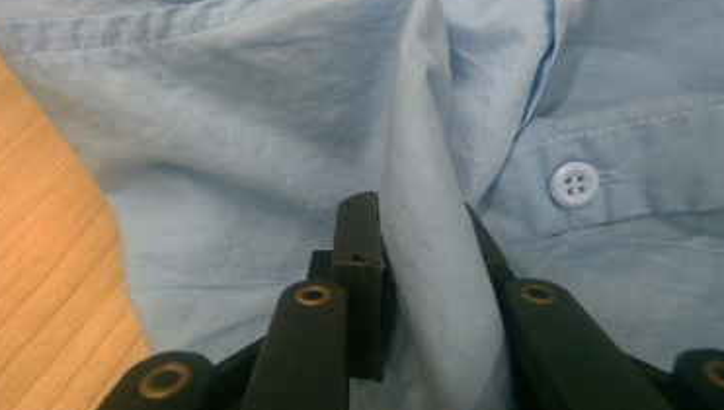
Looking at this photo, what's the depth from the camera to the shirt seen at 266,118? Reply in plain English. The shirt seen at 266,118 is at a depth of 11.7 centimeters.
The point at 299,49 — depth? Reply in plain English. Seen from the camera, the point at 299,49 lies at a depth of 11.0 centimeters.
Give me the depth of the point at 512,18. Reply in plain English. In camera coordinates, the point at 512,18 has a depth of 11.5 centimeters.
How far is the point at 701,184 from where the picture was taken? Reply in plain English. The depth of the point at 701,184 is 9.8 centimeters.
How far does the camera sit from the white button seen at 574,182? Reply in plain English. The white button seen at 574,182 appears at a camera distance of 10.6 centimeters.
